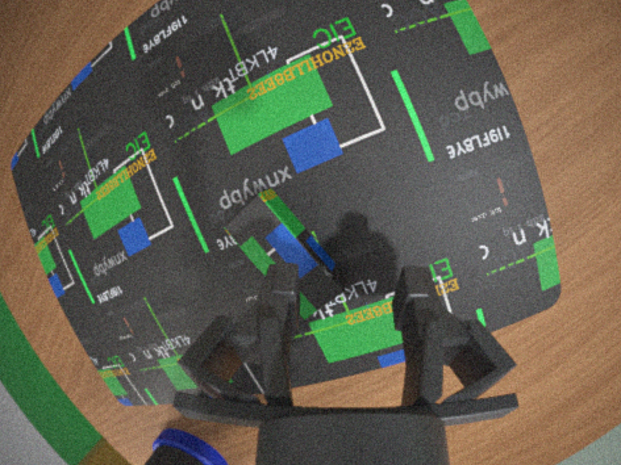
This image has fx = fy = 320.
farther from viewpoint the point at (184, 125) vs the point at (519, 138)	the point at (184, 125)
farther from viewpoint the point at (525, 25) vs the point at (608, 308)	the point at (608, 308)
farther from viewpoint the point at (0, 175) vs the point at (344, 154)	the point at (0, 175)
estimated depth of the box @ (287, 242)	17.7 cm
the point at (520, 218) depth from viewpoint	16.6 cm
